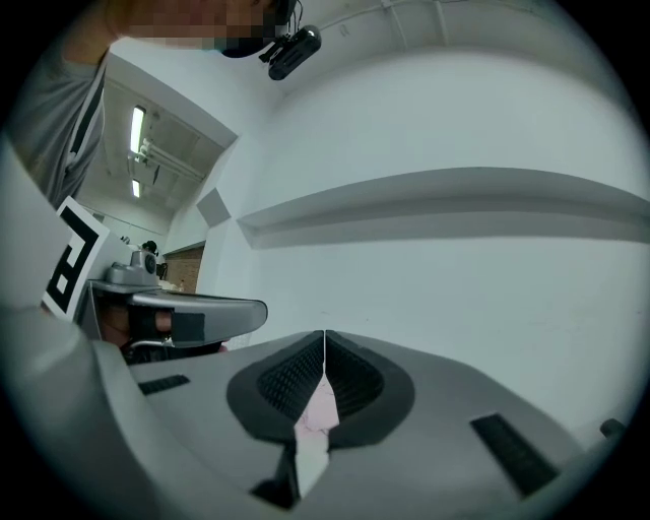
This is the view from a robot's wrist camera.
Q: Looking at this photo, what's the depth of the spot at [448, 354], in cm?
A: 32.7 cm.
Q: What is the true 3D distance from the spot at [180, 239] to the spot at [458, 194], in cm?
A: 319.2 cm.
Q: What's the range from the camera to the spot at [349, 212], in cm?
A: 60.7 cm.
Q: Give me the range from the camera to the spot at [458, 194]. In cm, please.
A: 39.0 cm.
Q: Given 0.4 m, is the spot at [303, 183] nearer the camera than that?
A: No.
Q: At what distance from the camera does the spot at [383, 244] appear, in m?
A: 0.510 m.
